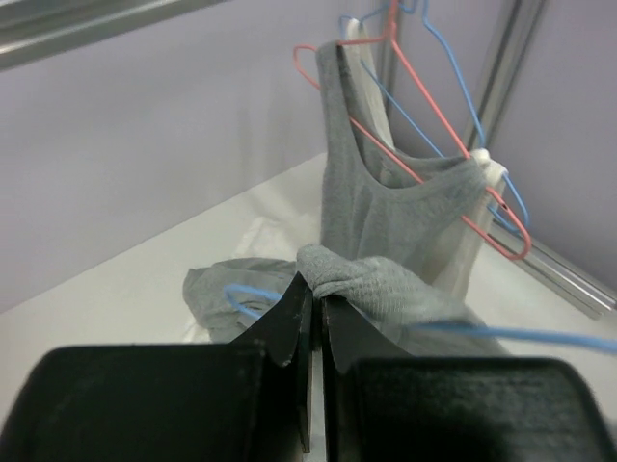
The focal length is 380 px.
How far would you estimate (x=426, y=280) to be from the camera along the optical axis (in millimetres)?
477

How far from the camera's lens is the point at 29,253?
0.611 meters

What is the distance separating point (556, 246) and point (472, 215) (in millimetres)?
393

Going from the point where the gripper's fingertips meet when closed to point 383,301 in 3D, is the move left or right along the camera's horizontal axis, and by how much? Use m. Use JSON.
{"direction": "right", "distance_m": 0.022}

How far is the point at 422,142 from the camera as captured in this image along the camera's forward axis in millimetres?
836

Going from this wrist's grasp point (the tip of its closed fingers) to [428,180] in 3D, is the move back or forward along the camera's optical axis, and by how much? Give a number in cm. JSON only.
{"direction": "forward", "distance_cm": 23.0}

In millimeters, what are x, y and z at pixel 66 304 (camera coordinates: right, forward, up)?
(-435, 656, -129)

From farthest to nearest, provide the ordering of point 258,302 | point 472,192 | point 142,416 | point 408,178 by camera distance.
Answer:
point 258,302
point 408,178
point 472,192
point 142,416

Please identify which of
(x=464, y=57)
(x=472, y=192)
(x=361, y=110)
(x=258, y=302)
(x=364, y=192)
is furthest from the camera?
(x=464, y=57)

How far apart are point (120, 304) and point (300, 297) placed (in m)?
0.643

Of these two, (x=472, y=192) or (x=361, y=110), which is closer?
(x=472, y=192)

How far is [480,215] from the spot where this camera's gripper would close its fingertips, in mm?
257

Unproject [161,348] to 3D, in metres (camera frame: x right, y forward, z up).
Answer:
(-0.014, 0.035, -0.011)

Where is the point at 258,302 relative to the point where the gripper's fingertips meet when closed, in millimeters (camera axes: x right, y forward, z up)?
(-87, 444, -93)

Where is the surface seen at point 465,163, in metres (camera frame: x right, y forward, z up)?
(0.128, 0.317, 0.058)

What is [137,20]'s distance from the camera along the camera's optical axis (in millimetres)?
222

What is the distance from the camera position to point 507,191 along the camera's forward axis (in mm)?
668

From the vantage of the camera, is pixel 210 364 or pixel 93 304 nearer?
pixel 210 364

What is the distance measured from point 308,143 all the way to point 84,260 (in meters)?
0.503

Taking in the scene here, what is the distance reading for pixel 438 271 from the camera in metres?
0.459

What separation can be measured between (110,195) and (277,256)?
0.988 ft

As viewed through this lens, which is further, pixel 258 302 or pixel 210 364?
pixel 258 302

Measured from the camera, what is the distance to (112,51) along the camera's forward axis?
1.637 ft

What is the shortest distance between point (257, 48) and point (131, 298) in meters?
0.481

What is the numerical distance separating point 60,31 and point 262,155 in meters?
0.577

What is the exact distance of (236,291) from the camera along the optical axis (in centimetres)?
60.8

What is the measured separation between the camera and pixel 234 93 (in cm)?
65.0
